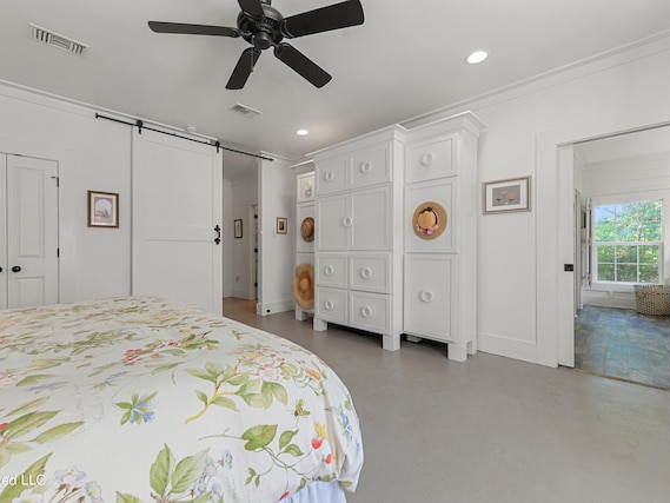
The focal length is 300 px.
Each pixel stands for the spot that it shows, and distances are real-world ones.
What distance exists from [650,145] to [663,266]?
198 cm

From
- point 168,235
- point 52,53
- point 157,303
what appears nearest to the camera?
point 157,303

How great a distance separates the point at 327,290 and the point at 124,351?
283cm

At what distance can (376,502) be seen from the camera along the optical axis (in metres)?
1.27

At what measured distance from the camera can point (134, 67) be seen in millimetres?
2459

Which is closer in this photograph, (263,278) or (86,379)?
(86,379)

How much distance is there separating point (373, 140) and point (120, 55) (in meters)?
2.35

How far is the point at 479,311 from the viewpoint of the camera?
124 inches

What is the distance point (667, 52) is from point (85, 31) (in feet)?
13.8

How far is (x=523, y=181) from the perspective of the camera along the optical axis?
2.91 metres

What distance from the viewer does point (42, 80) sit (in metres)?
2.58

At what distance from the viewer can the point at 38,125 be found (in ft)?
9.13

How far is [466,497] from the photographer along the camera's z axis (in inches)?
51.7

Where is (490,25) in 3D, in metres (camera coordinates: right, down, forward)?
(1.06, -1.55, 2.13)

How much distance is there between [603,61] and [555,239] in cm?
145

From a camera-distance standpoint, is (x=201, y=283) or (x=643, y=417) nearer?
(x=643, y=417)

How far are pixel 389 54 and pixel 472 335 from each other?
8.66ft

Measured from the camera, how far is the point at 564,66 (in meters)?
2.64

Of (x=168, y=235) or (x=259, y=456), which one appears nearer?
(x=259, y=456)

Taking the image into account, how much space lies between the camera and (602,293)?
18.7 ft

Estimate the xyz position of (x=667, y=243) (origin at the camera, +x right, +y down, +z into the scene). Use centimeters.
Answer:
(526, -13, 509)

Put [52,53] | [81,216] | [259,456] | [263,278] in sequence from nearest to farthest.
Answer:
[259,456] < [52,53] < [81,216] < [263,278]

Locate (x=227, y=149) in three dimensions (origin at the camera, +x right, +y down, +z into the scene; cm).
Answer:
(-163, -154, 442)
